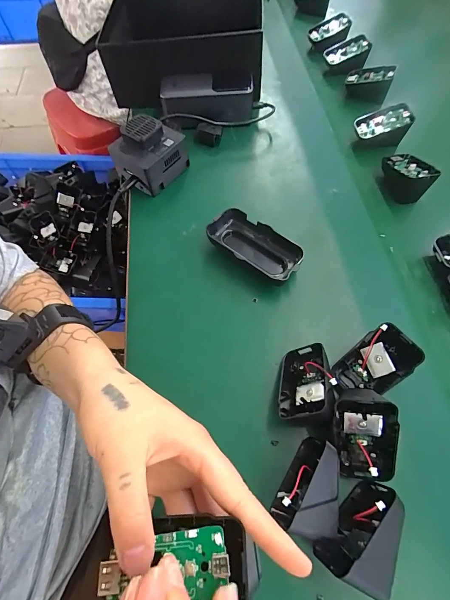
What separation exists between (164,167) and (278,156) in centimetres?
16.7

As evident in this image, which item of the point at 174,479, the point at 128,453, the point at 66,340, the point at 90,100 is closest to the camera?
the point at 128,453

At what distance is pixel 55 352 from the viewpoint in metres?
0.232

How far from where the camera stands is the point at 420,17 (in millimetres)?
772

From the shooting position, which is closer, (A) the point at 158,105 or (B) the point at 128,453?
(B) the point at 128,453

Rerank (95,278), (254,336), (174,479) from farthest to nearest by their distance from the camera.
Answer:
(95,278) > (254,336) > (174,479)

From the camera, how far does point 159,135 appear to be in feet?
1.304

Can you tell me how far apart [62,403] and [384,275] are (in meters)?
0.404

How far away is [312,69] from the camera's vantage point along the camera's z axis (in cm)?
58.6

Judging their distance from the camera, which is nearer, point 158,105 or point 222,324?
point 222,324

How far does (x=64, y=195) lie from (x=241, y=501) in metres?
0.622

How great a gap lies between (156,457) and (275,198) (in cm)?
35.1

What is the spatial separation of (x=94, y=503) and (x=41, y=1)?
1.451 metres

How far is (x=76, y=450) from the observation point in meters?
0.308

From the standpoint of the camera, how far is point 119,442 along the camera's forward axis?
162mm

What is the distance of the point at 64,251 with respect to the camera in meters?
0.570

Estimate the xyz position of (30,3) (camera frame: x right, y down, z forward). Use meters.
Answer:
(-0.642, -0.977, 1.035)

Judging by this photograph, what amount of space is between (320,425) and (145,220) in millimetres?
302

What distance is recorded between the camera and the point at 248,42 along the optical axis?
0.433 m

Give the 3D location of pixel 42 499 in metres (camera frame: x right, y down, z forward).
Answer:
(-0.170, 0.186, 0.273)

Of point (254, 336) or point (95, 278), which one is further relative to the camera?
point (95, 278)

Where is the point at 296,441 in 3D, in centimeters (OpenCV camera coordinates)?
(6.2, 12.4, 26.2)

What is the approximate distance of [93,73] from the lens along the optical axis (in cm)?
78.4
